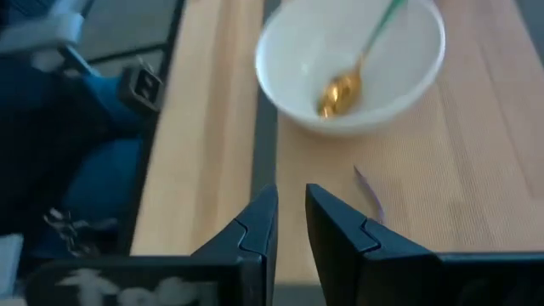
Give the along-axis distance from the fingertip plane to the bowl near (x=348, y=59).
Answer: 20.9 centimetres in the pointing direction.
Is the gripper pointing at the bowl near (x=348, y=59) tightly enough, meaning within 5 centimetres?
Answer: No.
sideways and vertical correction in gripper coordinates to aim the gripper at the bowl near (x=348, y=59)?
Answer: Move 7.1 centimetres right and 4.4 centimetres up.
